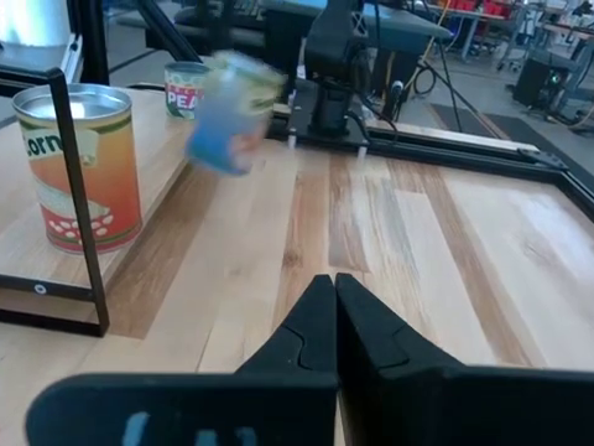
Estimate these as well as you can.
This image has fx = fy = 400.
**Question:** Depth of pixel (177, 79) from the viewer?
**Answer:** 485 millimetres, roughly.

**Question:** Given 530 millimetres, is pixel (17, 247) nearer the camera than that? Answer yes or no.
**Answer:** yes

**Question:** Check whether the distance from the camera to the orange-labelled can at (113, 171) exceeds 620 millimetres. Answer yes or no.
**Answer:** no

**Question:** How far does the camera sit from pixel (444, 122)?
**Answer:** 3399 millimetres from the camera.

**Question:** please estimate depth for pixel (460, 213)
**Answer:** Looks like 507 millimetres.

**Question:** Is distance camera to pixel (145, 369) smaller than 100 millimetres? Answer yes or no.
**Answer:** no

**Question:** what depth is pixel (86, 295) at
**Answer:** It's roughly 254 millimetres from the lens.

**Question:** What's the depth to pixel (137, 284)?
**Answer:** Depth: 323 millimetres.

